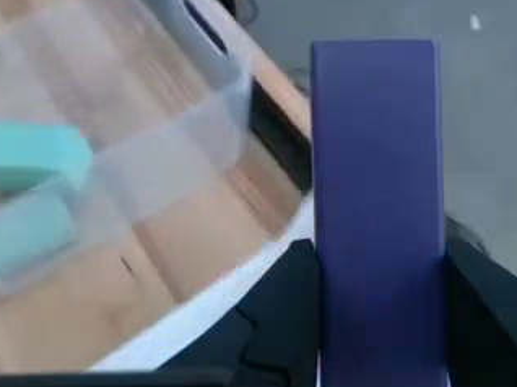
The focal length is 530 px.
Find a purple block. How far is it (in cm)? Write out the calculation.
Position in the image: (376, 228)
Opposite edges: (315, 243), (444, 238)
Span in pixels = sqrt((444 - 315)^2 + (243 - 238)^2) = 129 px
Physical span: about 2.3 cm
Distance from the camera = focal length * physical span / span in pixels = 530 * 2.3 / 129 = 9.4 cm
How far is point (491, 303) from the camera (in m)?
0.076
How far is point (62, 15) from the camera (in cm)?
39.6
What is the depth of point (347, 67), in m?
0.094
